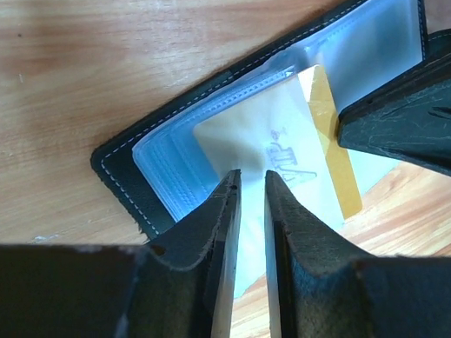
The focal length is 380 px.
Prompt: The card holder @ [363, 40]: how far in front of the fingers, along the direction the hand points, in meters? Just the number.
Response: 0.052

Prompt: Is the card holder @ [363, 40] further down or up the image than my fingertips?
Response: up

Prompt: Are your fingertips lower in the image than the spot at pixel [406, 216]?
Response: no

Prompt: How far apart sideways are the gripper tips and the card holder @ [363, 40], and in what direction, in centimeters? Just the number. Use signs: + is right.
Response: +4.8

